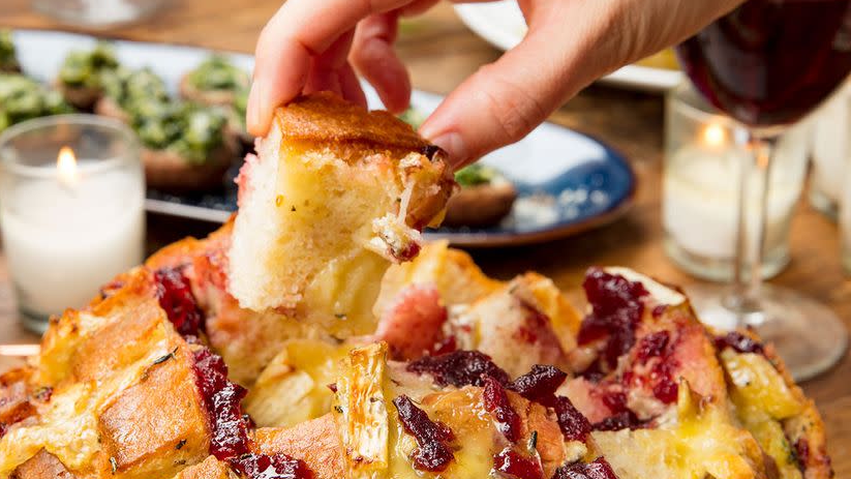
### If I'm looking through this camera, how far away is the surface at (118, 477)? (Unit: millimetres)
~672 mm.

### What's the distance to the glass votive holder at (67, 209) from the camera position? (Unit: millimetres)
~871 mm.

### Determine whether the surface at (743, 285) is located at a distance greater than 2000 mm from the camera. Return a boolean.
False

### Estimate the distance from the camera to the surface at (347, 274). (Unit: millimetres)
~702 mm.

### What's the camera depth reading for the surface at (834, 37)? (Unit: millimetres)
~820 mm.

### What's the length of the vector from the glass votive holder at (67, 209) to the surface at (834, 37)? (Unit: millimetres)
~263 mm.

